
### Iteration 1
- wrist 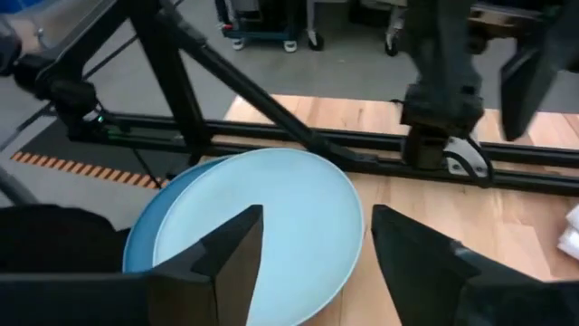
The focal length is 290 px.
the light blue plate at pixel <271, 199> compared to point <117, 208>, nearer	the light blue plate at pixel <271, 199>

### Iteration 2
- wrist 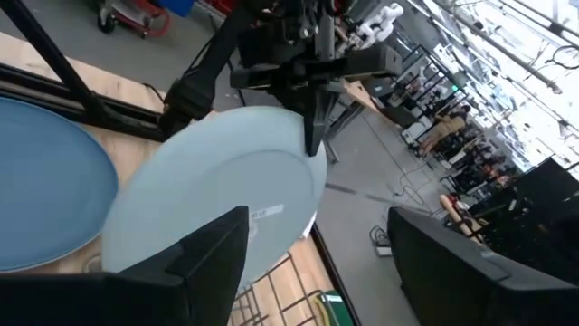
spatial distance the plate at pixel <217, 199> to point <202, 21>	148.3 inches
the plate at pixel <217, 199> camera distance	10.3 inches
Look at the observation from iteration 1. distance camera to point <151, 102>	79.9 inches

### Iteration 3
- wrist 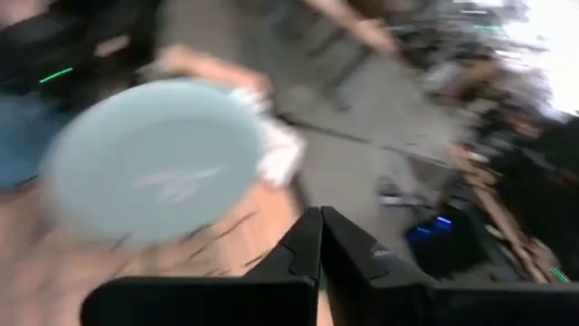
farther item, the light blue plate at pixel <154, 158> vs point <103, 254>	point <103, 254>
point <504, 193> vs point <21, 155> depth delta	63.9 inches
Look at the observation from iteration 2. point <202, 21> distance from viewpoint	136.0 inches
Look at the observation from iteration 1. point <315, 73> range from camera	83.8 inches
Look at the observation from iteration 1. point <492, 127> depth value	19.5 inches
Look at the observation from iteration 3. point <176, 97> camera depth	11.9 inches
